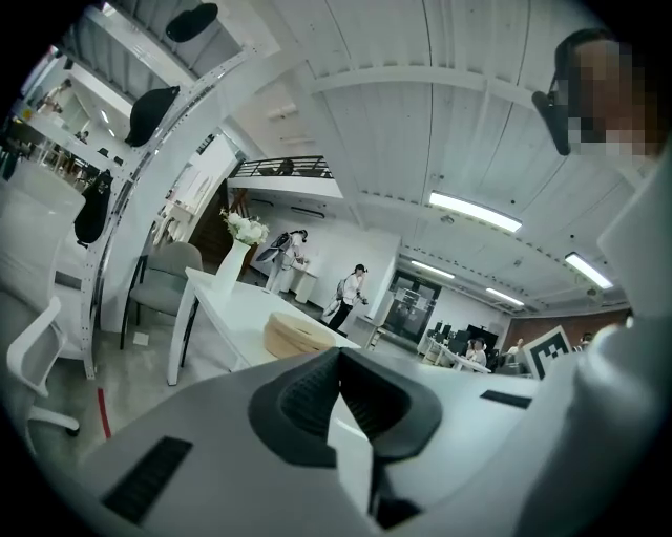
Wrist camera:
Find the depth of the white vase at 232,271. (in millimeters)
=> About 604 millimeters
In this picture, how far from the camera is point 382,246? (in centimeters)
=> About 377.2 centimeters
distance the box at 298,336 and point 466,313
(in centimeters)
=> About 575.9 centimeters
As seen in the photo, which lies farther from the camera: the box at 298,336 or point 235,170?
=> Point 235,170
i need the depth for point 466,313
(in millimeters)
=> About 4075 millimeters
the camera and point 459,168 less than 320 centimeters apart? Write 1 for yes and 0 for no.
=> 1
